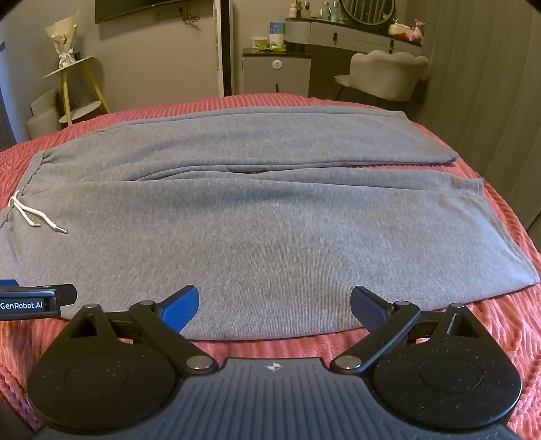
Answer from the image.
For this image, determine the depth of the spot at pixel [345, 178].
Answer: Estimated at 33.6 centimetres.
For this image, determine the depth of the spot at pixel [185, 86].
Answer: Estimated at 159.2 centimetres.
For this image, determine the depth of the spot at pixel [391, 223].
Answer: Estimated at 29.4 centimetres.
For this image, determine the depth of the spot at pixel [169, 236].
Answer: Estimated at 26.7 centimetres.
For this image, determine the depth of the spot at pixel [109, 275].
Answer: Estimated at 22.8 centimetres.
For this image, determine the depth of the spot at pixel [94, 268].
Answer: Estimated at 23.1 centimetres.
